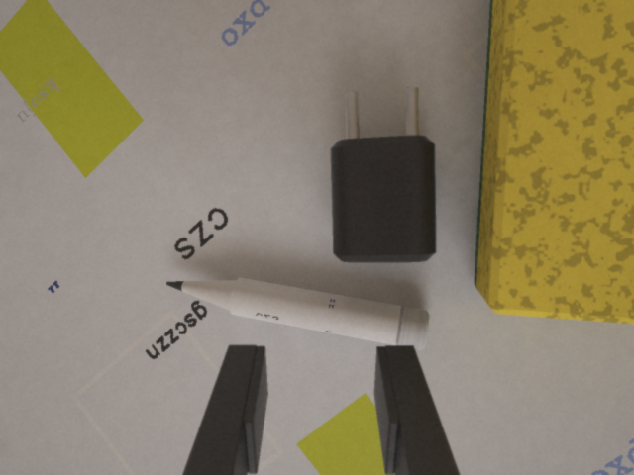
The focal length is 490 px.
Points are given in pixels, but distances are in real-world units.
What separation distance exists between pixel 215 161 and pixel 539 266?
0.116 metres

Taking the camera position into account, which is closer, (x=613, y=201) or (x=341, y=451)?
(x=613, y=201)

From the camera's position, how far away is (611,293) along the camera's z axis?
0.124 metres

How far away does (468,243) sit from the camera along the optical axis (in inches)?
6.52

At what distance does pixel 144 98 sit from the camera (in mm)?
185

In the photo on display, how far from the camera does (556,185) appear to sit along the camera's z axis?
125mm

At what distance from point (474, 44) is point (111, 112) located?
0.135 metres

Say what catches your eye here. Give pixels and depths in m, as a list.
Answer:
- plug (383,191): 0.145 m
- marker (314,310): 0.164 m
- sponge (558,161): 0.124 m

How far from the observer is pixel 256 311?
0.553 ft

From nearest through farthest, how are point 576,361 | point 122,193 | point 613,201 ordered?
point 613,201 < point 576,361 < point 122,193

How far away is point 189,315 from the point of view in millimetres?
188

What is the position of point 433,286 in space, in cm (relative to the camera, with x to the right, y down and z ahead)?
(4.0, 1.7, 16.9)

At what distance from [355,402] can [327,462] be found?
26 millimetres

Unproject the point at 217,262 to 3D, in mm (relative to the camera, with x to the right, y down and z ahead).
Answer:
(-38, 10, 184)

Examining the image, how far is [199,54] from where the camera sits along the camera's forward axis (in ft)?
0.587

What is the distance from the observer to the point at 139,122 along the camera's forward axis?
0.186 meters

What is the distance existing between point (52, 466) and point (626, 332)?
0.227 m

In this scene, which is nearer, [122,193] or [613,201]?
[613,201]
